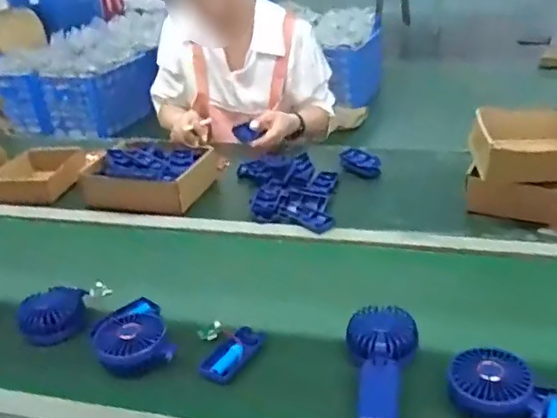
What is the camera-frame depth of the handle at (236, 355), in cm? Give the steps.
Opposite edges: (256, 330), (207, 380)
Real size parallel to the image plane ~ 8.8 cm
Size in the image = sqrt((256 - 207)**2 + (380 - 330)**2) = 70 px
Focal length ~ 590 px
Distance = focal length * real size / size in the image = 590 * 8.8 / 70 = 74.2 cm
